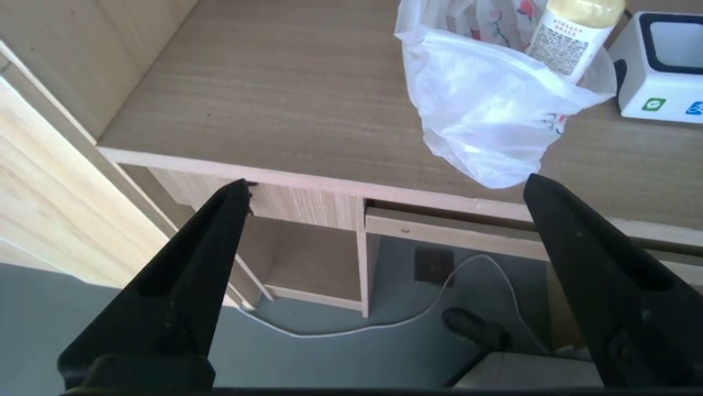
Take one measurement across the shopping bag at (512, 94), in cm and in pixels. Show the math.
True span ~ 19.4 cm
Edge pixels: (409, 94), (614, 94)
Span in pixels = 614 - 409 = 205 px
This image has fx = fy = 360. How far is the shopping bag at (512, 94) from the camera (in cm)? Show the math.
Depth = focal length * true span / span in pixels = 360 * 19.4 / 205 = 34.1 cm
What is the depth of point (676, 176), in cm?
38.2
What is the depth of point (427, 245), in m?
1.089
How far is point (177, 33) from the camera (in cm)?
52.7
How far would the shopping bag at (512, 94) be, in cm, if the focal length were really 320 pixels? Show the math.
Depth = focal length * true span / span in pixels = 320 * 19.4 / 205 = 30.3 cm
